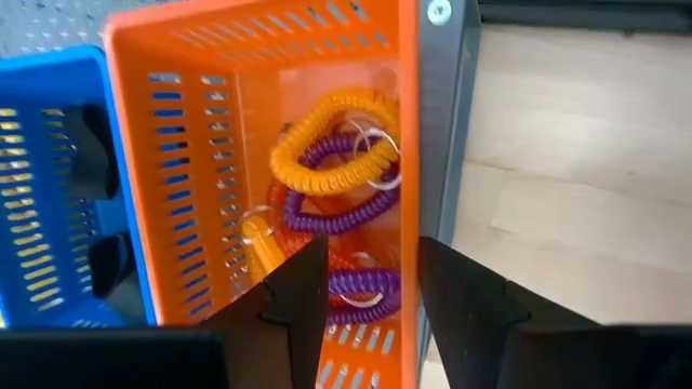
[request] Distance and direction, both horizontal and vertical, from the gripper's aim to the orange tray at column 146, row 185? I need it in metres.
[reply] left by 0.095 metres, up by 0.006 metres
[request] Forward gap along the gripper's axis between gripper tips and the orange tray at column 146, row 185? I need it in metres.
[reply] about 0.045 metres
